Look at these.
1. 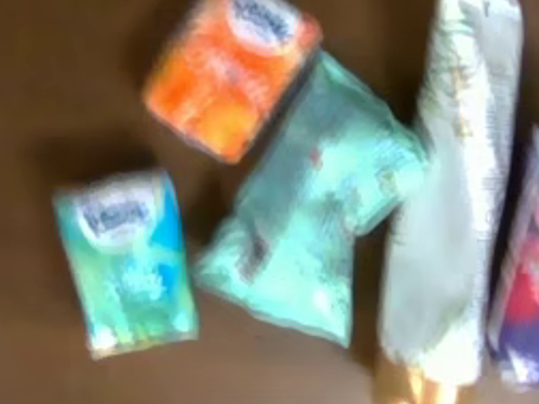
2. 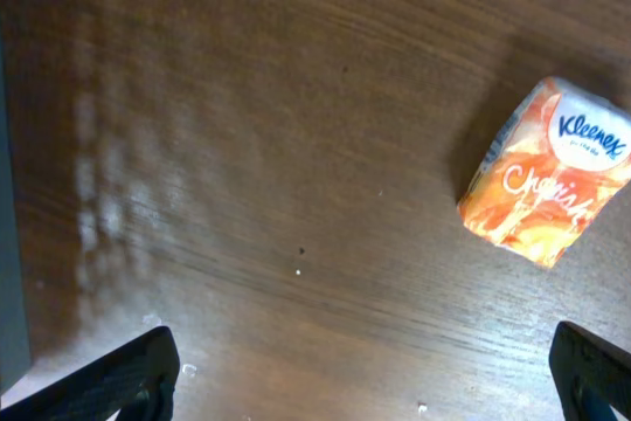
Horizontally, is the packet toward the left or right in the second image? right
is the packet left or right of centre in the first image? left
